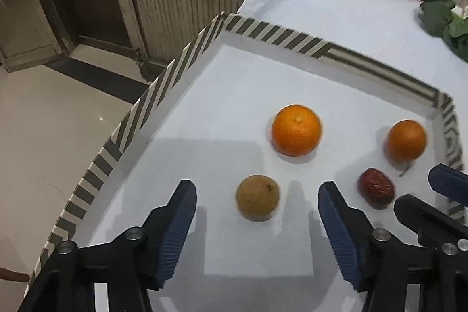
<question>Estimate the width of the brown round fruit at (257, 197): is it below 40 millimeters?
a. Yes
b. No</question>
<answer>a. Yes</answer>
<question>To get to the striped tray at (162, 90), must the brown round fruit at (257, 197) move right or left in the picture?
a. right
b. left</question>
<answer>b. left</answer>
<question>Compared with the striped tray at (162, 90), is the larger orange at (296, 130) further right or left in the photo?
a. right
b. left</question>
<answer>a. right</answer>
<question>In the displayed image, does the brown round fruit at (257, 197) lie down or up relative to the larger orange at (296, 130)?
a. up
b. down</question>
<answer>b. down</answer>
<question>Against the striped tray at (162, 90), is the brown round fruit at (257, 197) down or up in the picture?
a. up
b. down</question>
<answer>b. down</answer>
